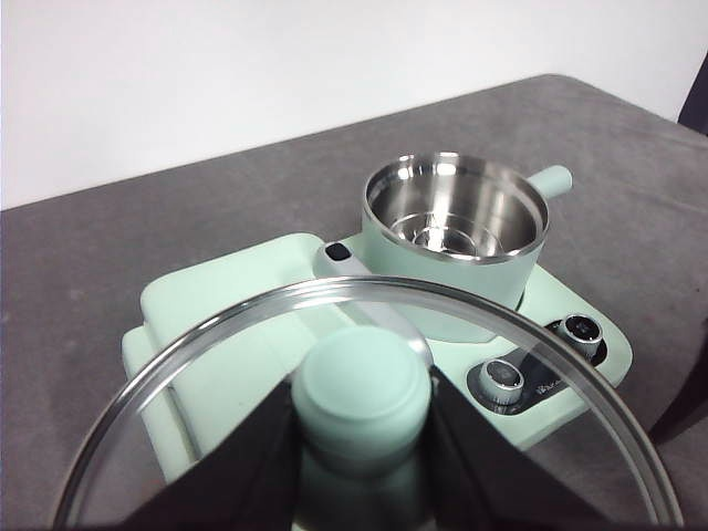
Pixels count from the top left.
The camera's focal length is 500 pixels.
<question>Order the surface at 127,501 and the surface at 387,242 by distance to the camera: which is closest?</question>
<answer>The surface at 127,501.</answer>
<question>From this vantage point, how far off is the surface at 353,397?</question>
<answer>10.1 cm.</answer>
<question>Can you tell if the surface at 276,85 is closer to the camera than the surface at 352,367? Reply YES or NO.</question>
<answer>NO.</answer>
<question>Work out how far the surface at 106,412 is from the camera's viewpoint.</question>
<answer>15.1 cm.</answer>
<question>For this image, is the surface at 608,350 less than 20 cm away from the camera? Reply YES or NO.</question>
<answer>NO.</answer>
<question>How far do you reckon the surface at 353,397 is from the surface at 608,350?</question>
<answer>38.6 cm.</answer>
